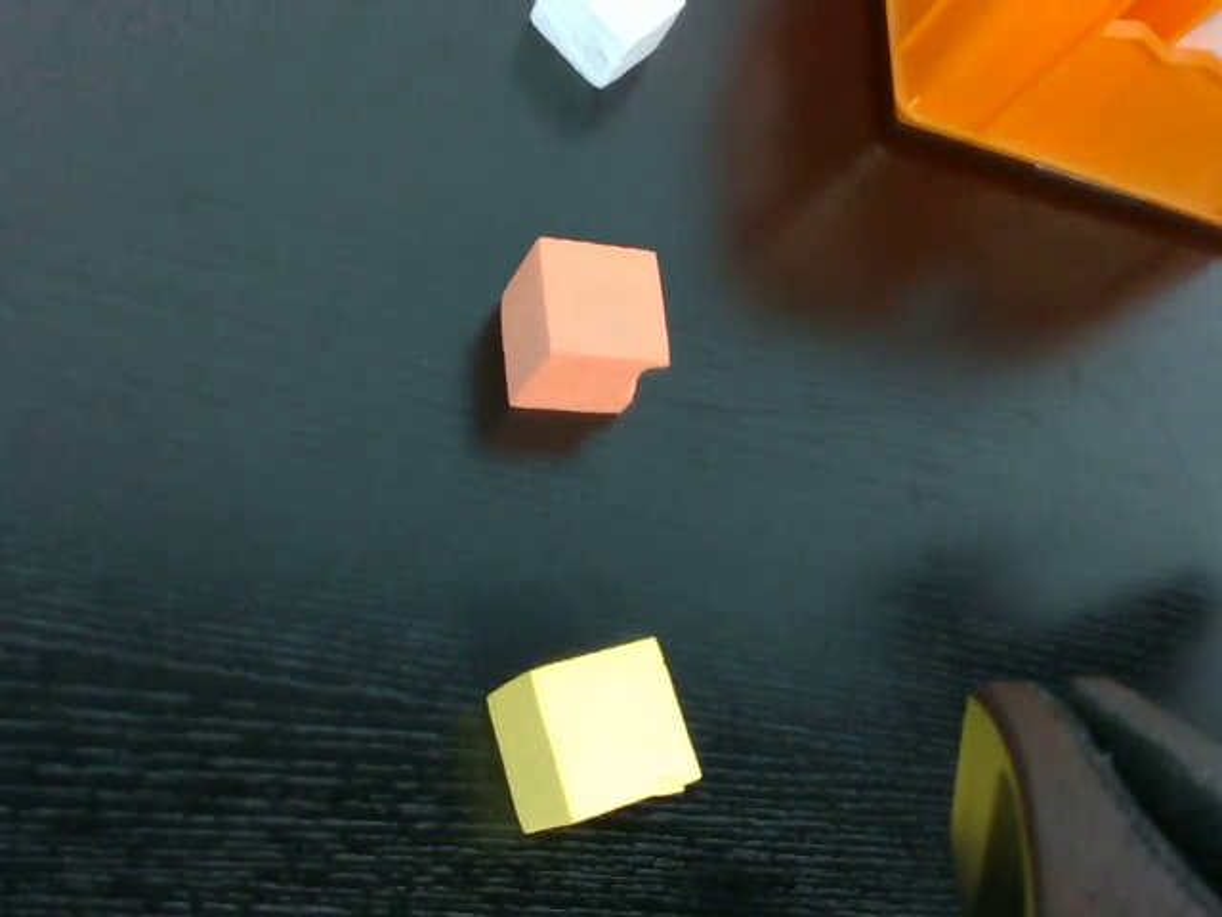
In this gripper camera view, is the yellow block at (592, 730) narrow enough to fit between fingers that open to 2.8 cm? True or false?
false
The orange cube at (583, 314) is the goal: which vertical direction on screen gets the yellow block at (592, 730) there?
up
